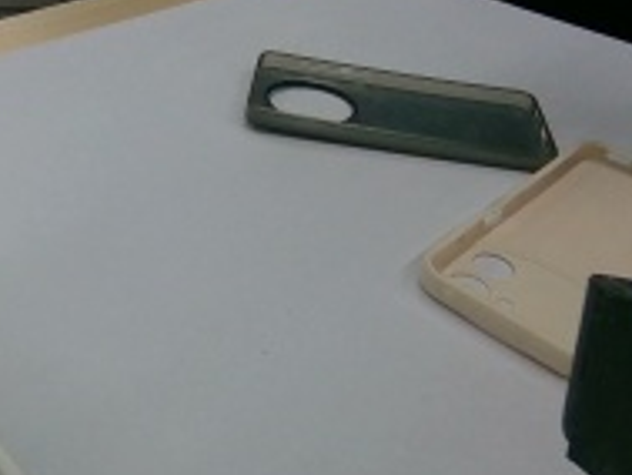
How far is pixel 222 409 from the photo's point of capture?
0.800 ft

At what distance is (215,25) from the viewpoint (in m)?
0.515

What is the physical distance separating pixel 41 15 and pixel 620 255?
432 mm

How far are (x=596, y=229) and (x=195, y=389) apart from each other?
0.715 ft

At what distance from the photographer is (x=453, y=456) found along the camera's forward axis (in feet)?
0.820

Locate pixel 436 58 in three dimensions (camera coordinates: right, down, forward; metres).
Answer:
(0.077, -0.121, 0.518)

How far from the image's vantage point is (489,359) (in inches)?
11.44

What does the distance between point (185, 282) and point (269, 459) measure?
87 millimetres

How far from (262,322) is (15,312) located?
0.095m

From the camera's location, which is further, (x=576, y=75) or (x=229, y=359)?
(x=576, y=75)

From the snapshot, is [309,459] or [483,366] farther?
[483,366]

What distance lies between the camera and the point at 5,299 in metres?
0.263

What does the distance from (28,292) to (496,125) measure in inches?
10.96

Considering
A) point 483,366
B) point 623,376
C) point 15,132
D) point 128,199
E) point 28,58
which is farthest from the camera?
point 28,58

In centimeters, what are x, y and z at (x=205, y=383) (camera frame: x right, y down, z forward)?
(-3.9, 5.1, 25.2)

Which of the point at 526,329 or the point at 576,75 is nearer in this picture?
the point at 526,329

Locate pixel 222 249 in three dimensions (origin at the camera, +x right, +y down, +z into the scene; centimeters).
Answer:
(-4.1, 0.5, 31.3)

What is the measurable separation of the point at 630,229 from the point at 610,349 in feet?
1.005

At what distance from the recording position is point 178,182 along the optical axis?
349 millimetres

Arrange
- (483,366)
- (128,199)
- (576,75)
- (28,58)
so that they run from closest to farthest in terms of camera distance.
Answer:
(483,366) → (128,199) → (28,58) → (576,75)

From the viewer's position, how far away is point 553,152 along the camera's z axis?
16.61 inches

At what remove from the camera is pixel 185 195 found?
339mm

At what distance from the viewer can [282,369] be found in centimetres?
26.4
